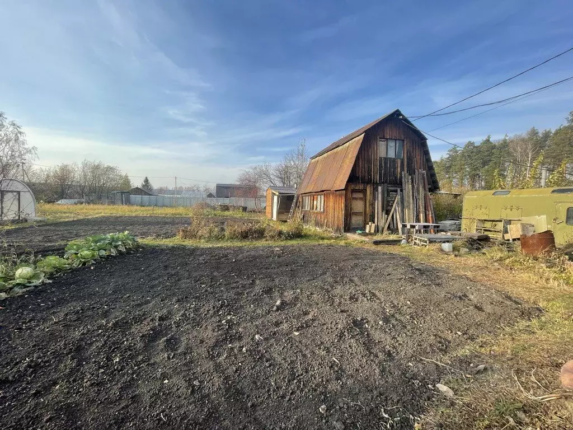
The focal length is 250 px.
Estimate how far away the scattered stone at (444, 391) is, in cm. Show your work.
Edge pixels: (437, 383), (453, 397)
True span ≈ 19.2 cm
Apparent span = √((453 − 437)² + (397 − 383)²) = 21 px
Distance from the camera = focal length × true span / apparent span = 250 × 19.2 / 21 = 228.6 cm
